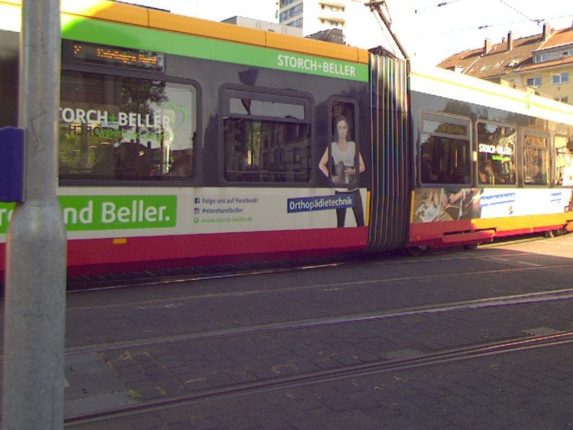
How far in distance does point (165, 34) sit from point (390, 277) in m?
4.19

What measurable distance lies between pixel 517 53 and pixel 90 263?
75322 millimetres

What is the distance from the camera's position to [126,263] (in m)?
7.24

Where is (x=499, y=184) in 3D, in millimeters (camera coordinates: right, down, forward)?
(4358, -604, 12314)

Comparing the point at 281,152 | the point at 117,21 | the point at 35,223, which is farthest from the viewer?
the point at 281,152

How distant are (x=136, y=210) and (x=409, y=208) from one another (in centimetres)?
473

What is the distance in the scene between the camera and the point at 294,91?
843cm

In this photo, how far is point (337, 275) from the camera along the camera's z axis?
848 cm

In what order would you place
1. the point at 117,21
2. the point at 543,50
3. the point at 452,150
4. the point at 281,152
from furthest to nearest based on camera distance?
1. the point at 543,50
2. the point at 452,150
3. the point at 281,152
4. the point at 117,21

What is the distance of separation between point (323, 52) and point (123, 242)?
3.89 m

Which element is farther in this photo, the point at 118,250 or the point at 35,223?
the point at 118,250

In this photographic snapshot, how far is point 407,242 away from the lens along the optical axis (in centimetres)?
1046

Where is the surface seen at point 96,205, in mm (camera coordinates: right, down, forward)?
(-2122, -109, 6857)

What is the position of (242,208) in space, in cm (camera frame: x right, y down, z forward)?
(-57, -9, 799)

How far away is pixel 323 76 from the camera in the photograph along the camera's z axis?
867 cm

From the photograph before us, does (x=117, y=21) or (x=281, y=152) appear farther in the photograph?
(x=281, y=152)

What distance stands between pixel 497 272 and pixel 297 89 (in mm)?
3788

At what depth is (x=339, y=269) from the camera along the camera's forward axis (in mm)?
8879

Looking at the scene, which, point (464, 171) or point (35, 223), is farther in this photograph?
point (464, 171)

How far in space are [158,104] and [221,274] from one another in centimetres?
316

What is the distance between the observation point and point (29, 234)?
6.49 m

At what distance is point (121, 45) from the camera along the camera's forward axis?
22.8 ft

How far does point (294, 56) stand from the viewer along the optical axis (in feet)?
27.5
